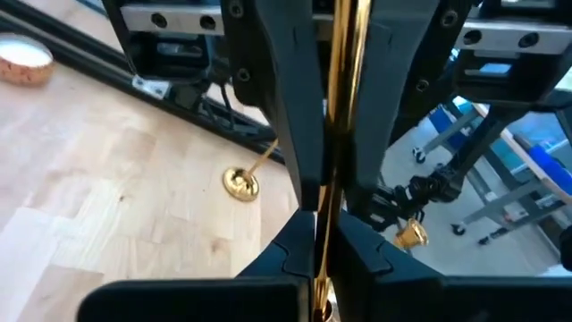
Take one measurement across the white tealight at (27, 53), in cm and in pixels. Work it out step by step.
Actual span ~ 6.5 cm
Endpoints: (27, 36), (27, 86)
Apparent span = 86 - 36 = 50 px
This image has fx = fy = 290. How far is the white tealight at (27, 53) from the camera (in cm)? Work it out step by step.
Depth = focal length * actual span / apparent span = 290 * 6.5 / 50 = 37.7 cm
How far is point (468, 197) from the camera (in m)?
3.67
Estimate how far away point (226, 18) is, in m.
0.10
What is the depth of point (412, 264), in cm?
6.3
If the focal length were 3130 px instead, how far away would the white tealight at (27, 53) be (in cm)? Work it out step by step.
Depth = focal length * actual span / apparent span = 3130 * 6.5 / 50 = 406.9 cm
